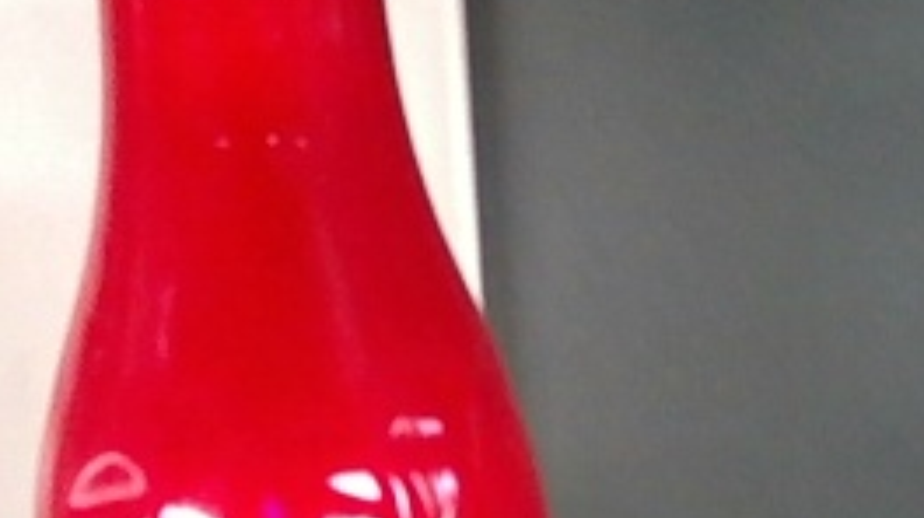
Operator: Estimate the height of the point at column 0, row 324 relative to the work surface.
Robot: Its height is 0.0 cm.
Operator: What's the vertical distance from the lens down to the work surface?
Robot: The camera is at 29.3 cm.
